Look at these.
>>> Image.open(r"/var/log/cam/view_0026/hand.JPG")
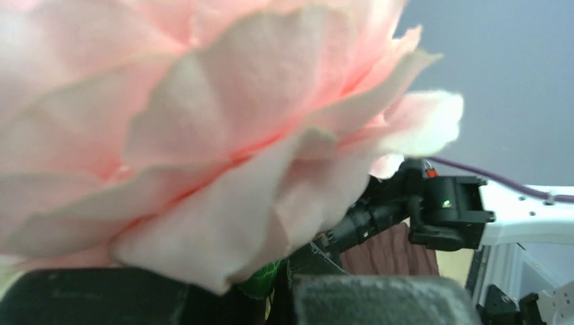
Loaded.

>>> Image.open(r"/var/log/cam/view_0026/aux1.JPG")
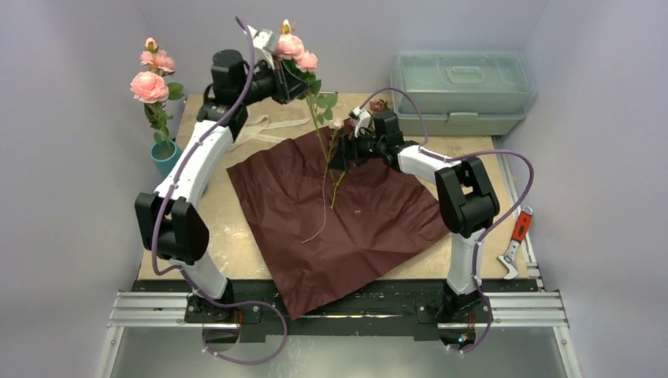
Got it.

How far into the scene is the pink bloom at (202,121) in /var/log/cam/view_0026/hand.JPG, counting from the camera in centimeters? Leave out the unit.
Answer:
6.1
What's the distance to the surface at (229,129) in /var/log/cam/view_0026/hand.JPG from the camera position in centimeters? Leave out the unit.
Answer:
6.4
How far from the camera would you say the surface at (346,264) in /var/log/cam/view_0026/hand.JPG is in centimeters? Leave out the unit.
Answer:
54.1
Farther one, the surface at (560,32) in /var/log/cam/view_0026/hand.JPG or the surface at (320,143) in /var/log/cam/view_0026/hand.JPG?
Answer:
surface at (560,32) in /var/log/cam/view_0026/hand.JPG
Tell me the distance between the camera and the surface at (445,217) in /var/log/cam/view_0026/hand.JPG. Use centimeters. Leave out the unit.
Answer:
32.4
